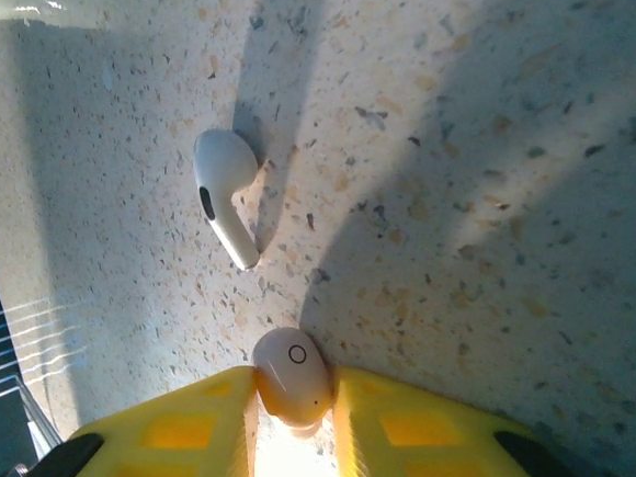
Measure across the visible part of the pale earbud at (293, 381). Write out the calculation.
Physical size ≈ 2.1 cm
Edge pixels: (286, 327), (301, 429)
Apparent size = sqrt((301 - 286)^2 + (429 - 327)^2) = 103 px
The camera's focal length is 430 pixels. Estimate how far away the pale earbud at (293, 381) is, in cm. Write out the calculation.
Distance from the camera = focal length * physical size / apparent size = 430 * 2.1 / 103 = 8.8 cm
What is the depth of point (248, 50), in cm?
9.1
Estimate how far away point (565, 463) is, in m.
0.06
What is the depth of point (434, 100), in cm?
6.4
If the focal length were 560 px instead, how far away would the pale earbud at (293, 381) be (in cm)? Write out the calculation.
Distance from the camera = focal length * physical size / apparent size = 560 * 2.1 / 103 = 11.4 cm
